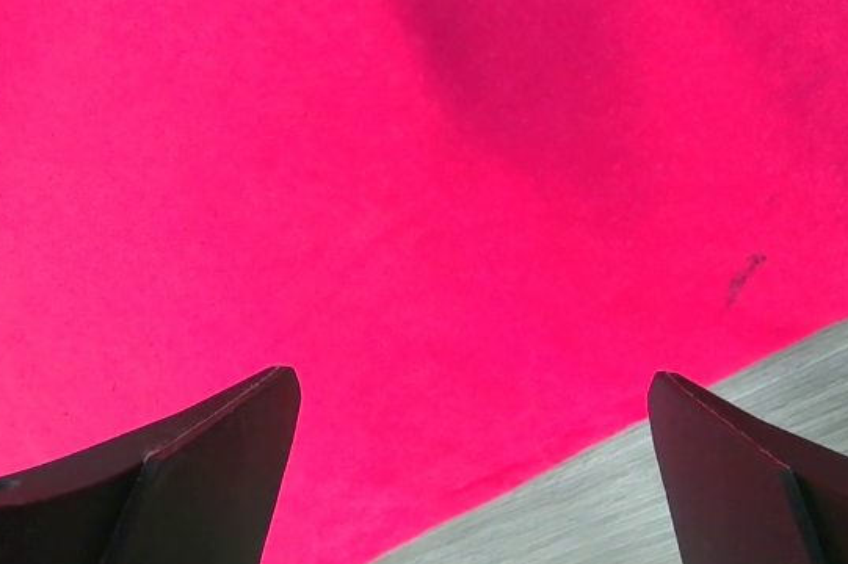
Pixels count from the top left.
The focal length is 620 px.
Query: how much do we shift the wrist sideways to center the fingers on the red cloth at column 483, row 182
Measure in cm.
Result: right 0.3 centimeters
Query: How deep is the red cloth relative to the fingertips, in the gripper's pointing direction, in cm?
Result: 8.0 centimeters
